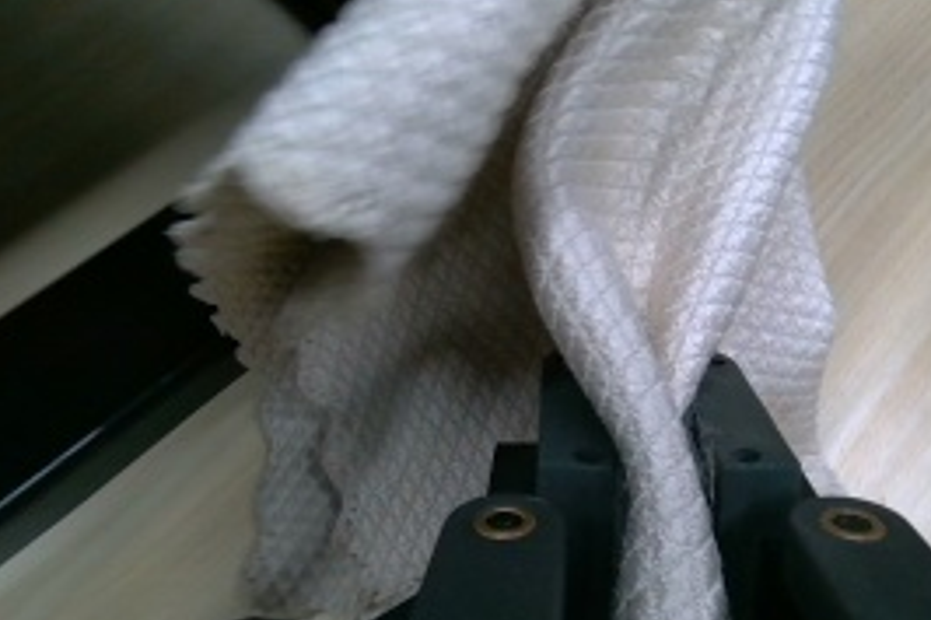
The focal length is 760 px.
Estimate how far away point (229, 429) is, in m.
0.13
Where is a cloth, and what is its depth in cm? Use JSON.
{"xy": [649, 173], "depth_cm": 9.9}
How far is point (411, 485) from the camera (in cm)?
11.4
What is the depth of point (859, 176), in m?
0.17
